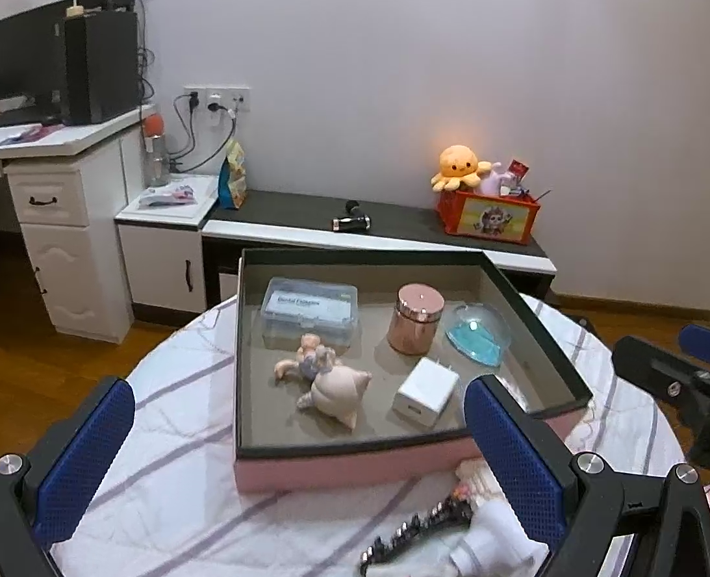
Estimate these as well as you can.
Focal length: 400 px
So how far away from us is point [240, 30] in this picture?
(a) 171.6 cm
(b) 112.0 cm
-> b
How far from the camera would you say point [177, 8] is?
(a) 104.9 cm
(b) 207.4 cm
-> a
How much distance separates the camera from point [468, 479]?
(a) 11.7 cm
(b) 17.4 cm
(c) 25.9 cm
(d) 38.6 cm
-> c
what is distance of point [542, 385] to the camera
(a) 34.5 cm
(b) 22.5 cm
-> a
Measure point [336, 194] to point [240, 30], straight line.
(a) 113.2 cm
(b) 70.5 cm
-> b
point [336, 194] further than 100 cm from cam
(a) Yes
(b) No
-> a
